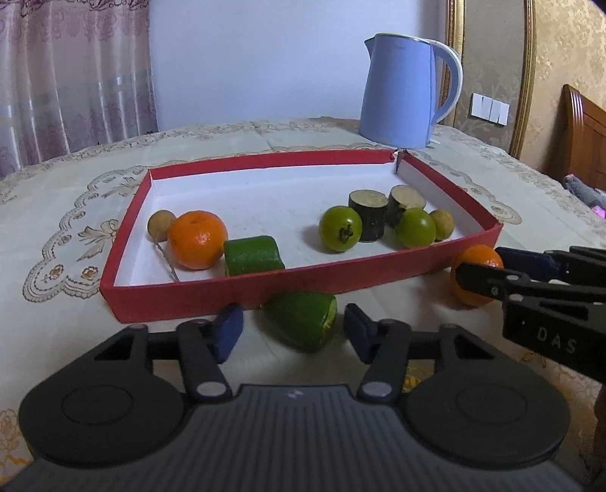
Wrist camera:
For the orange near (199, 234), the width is 4.3 centimetres.
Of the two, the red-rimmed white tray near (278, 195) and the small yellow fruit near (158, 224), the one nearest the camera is the small yellow fruit.
